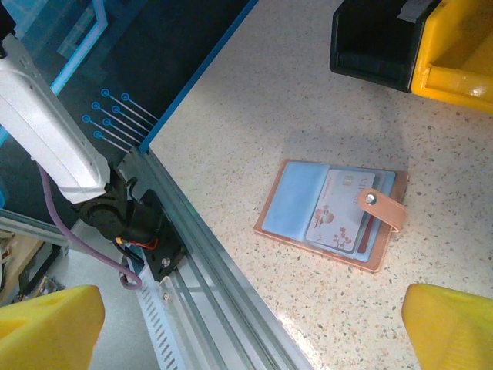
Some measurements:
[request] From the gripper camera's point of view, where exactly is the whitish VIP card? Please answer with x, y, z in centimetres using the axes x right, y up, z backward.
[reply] (9.5, -2.9, -31.6)
